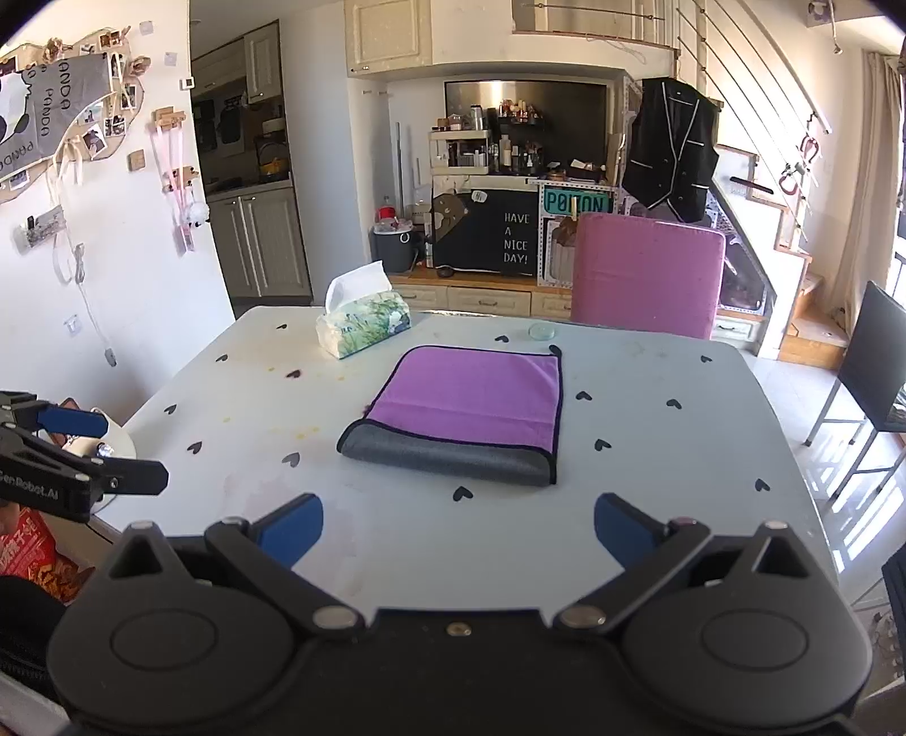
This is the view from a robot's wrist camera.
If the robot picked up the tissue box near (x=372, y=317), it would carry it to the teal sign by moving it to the right in the frame.
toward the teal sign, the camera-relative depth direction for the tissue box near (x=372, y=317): farther
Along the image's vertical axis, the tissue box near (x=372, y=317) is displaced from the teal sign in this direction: down.
